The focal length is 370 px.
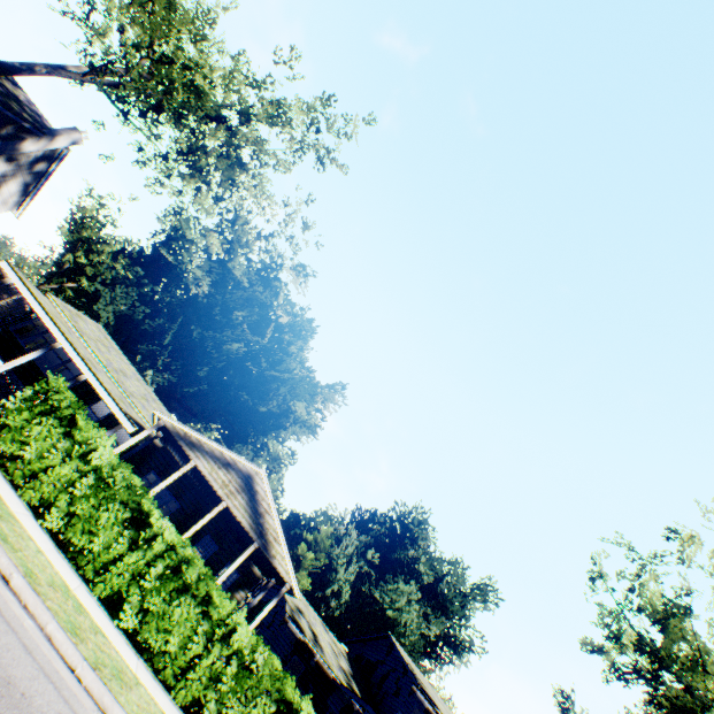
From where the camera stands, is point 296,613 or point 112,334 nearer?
point 296,613

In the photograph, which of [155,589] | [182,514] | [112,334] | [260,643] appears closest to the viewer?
[155,589]

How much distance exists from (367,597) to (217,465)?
123 ft

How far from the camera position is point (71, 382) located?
1751cm

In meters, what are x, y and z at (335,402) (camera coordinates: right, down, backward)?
(-3.40, 7.17, -57.10)

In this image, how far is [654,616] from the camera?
782 inches

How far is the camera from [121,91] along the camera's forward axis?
1699 centimetres

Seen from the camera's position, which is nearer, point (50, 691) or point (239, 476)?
point (50, 691)

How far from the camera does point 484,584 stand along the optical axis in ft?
156

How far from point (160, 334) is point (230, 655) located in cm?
4537

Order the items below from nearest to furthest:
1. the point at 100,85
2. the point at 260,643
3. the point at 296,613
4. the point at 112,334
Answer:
the point at 260,643
the point at 100,85
the point at 296,613
the point at 112,334

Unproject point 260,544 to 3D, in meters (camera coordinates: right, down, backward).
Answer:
(-4.71, 9.15, -17.98)

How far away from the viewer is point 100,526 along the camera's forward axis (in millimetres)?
7716

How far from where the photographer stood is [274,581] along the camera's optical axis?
19.8 m

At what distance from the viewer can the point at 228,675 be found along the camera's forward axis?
25.4ft

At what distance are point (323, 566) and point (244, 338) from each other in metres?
30.3

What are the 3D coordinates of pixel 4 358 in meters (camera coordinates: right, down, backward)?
(-18.50, 0.07, -19.42)

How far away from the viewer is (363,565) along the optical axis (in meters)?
47.6

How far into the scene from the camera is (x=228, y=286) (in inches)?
2019

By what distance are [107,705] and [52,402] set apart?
616cm

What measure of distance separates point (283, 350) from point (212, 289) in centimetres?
1286

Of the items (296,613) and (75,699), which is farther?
(296,613)

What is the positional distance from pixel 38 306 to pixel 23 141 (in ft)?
49.1
